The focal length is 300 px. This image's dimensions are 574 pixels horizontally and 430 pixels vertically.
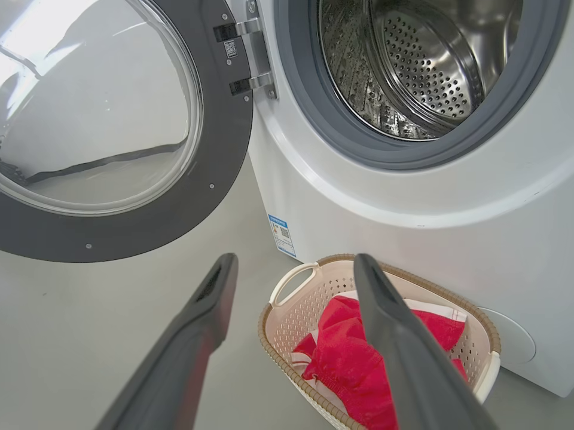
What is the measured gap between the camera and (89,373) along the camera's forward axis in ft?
1.917

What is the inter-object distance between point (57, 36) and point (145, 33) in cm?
10.1

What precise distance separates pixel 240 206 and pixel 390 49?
2.126 ft

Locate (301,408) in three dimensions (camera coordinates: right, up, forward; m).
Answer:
(0.023, -0.313, 0.451)

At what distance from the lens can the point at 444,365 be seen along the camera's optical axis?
0.062 metres

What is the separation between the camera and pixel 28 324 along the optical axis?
0.757 m

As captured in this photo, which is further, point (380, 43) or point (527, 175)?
point (380, 43)

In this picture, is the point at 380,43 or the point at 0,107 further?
the point at 380,43

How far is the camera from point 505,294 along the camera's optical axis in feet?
1.162

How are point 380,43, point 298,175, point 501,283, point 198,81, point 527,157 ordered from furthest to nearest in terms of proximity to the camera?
point 380,43, point 298,175, point 198,81, point 501,283, point 527,157

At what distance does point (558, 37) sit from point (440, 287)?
31.2 cm

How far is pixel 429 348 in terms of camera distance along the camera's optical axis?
6.6 cm

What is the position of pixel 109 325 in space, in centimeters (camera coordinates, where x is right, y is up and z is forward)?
(-43.7, -27.1, 69.7)

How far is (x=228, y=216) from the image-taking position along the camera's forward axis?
103.0 cm

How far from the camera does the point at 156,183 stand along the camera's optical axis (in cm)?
44.4

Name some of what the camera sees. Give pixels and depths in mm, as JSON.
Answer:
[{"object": "bare steel drum", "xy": [418, 65], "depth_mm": 675}, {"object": "door", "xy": [227, 149], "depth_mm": 494}, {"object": "basket", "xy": [275, 316], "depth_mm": 465}]

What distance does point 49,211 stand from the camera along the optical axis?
0.391m

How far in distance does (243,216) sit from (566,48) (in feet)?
2.864
